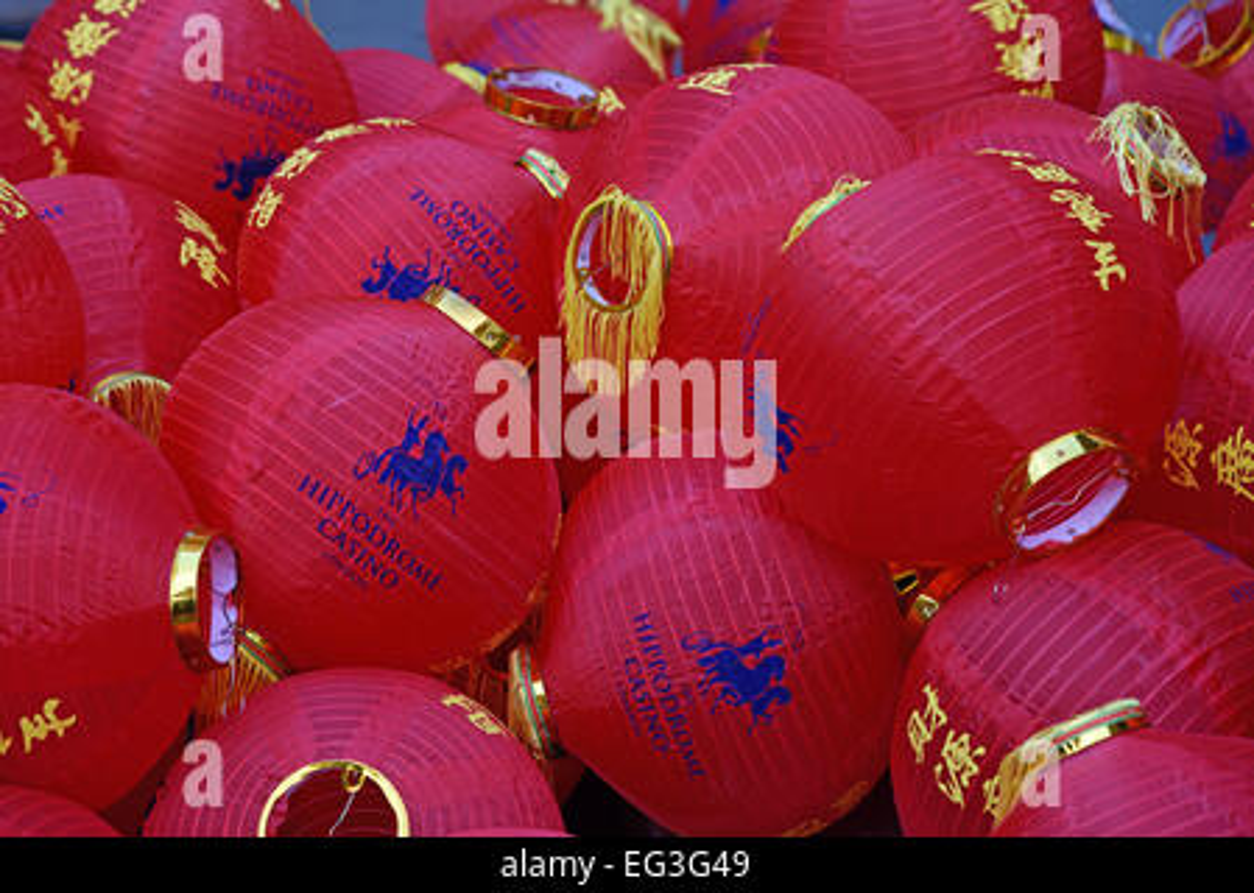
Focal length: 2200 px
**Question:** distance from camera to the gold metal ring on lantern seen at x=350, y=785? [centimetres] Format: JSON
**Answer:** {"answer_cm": 136.7}

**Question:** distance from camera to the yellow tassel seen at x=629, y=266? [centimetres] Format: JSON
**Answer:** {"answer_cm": 153.1}

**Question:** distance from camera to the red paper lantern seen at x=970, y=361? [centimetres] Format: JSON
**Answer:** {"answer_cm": 135.3}

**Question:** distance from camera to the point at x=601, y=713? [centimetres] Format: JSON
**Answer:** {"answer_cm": 150.5}

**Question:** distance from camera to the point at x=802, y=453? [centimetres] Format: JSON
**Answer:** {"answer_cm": 142.1}

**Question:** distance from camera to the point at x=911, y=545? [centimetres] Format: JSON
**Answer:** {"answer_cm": 142.2}

